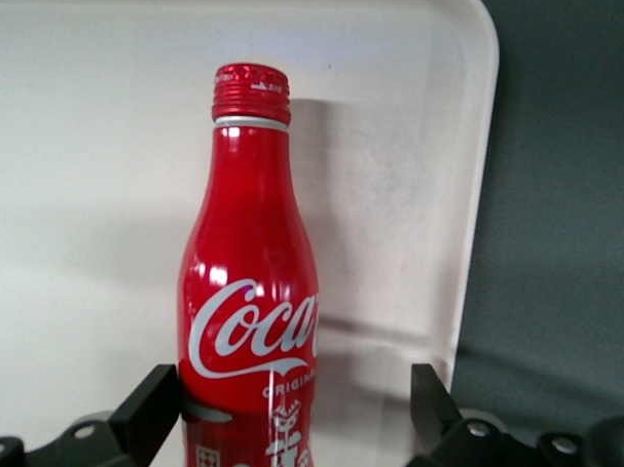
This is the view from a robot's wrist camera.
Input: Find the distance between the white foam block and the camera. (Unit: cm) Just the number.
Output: Not in view
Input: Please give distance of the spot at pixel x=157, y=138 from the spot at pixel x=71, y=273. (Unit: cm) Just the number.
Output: 8.6
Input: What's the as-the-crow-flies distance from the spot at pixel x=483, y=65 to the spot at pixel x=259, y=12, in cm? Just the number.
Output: 10.1
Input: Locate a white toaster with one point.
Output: Not in frame
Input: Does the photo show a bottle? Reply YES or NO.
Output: YES
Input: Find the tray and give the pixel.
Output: x=413, y=173
